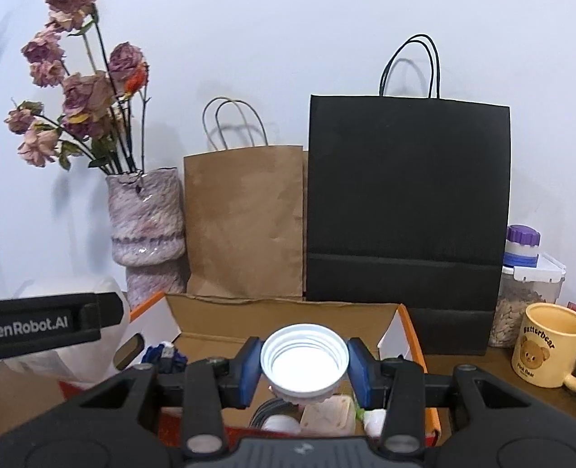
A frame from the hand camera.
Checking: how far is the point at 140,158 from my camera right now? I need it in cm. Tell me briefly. About 59.5 centimetres from the camera.
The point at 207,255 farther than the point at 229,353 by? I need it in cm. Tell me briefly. I'd say 10.9 centimetres.
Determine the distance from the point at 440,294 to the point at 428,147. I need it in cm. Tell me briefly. ~18.2 centimetres
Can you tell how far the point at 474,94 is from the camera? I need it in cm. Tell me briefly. Close to 42.5 centimetres.
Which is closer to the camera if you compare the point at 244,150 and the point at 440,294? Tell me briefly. It's the point at 440,294.
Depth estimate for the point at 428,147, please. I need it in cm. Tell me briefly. Roughly 36.4 centimetres from the viewpoint.
